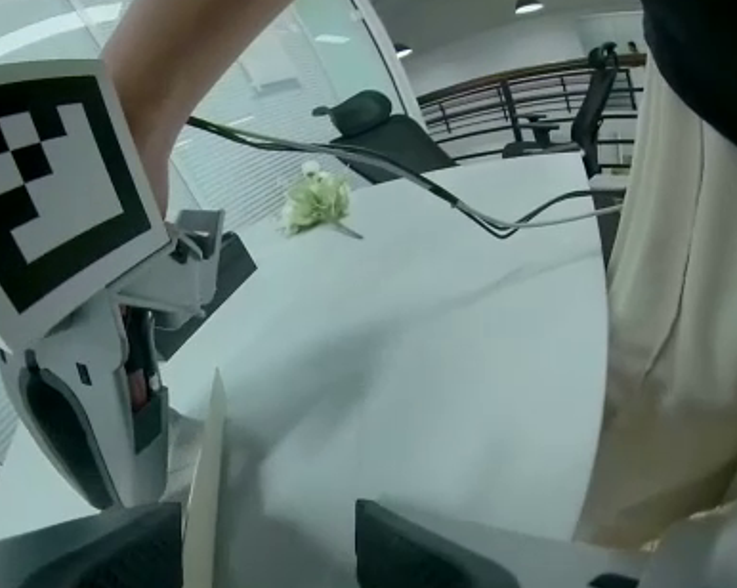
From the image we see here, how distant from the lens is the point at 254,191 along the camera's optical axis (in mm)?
1168

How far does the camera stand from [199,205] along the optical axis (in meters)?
0.954

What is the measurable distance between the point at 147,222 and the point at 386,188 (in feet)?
2.103

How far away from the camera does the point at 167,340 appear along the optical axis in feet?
1.022

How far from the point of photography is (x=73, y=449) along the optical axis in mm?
84

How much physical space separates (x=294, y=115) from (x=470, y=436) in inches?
63.79

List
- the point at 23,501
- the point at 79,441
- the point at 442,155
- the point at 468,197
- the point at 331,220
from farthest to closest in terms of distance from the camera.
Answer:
the point at 442,155 > the point at 331,220 > the point at 468,197 > the point at 23,501 > the point at 79,441

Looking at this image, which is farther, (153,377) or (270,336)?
(270,336)

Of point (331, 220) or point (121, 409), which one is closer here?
point (121, 409)

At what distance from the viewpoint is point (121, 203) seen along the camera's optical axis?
0.281 ft

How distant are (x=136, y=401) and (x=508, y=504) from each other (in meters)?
0.180

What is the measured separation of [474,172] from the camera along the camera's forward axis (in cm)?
59.0

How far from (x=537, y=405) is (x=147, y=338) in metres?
0.206

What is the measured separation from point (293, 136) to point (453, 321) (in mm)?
1441

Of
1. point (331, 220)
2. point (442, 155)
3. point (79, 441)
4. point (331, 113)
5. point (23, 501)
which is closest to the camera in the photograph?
point (79, 441)

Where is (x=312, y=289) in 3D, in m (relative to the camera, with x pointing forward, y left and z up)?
(0.348, 0.066, 0.007)

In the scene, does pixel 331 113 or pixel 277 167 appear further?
pixel 277 167

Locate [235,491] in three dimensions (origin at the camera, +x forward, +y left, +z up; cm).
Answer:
(13.3, 7.4, -11.8)

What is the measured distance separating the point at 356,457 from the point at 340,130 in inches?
43.75

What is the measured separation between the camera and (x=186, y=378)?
0.257 m

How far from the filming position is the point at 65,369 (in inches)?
3.11

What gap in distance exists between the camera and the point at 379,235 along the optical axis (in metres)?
0.429

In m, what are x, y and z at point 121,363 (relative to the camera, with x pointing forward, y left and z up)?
(0.085, 0.097, -0.024)
